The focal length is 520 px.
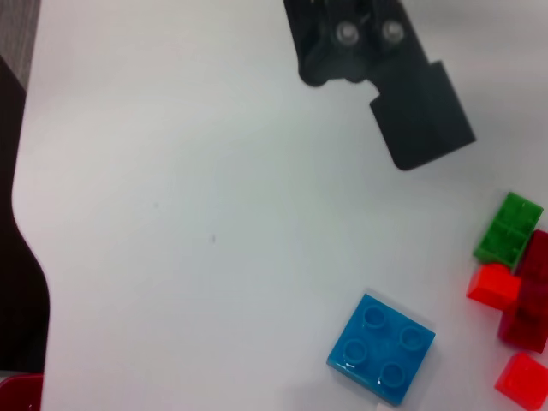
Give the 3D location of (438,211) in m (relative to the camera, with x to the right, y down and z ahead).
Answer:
(0.072, 0.001, 0.235)

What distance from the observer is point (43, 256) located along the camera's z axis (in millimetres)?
231

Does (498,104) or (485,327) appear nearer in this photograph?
(485,327)

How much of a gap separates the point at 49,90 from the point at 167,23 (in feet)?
0.240

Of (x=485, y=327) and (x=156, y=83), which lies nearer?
(x=485, y=327)

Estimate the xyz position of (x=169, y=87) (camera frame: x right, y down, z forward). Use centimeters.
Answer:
(-5.7, -6.3, 27.1)

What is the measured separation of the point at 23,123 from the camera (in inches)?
10.35

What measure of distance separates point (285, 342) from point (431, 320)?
0.199 ft

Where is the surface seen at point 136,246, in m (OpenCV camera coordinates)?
(-0.064, 0.017, 0.232)

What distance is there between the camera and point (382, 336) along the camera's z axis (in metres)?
0.203

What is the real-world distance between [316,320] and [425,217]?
0.226 feet

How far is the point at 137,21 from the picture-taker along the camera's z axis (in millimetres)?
291

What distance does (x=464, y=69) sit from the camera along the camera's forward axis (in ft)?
0.885

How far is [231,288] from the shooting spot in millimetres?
222

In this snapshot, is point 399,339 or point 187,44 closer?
point 399,339

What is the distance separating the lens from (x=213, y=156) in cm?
25.2

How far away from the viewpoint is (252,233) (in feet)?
0.766

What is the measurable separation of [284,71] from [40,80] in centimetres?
12.8

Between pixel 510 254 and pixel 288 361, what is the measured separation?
10.0 centimetres

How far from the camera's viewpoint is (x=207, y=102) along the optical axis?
0.266 metres

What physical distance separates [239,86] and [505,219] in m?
0.144
